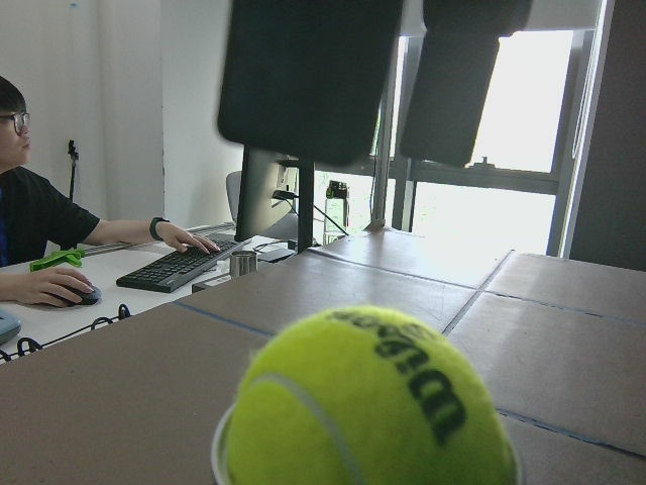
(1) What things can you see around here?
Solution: I can see a tennis ball, a person, a keyboard, a mouse, a monitor and some windows.
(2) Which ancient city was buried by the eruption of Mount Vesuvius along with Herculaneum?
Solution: Pompeii
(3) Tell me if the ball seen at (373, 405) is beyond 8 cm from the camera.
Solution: yes
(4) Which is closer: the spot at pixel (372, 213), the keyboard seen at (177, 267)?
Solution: the keyboard seen at (177, 267)
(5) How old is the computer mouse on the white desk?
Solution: I can't tell the mouse's age from a photo.
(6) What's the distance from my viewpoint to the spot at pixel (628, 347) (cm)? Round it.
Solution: 68 cm
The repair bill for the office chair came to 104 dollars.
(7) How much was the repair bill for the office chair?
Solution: 104 dollars
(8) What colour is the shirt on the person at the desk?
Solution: The shirt is black.
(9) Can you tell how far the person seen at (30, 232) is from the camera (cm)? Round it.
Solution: 129 cm
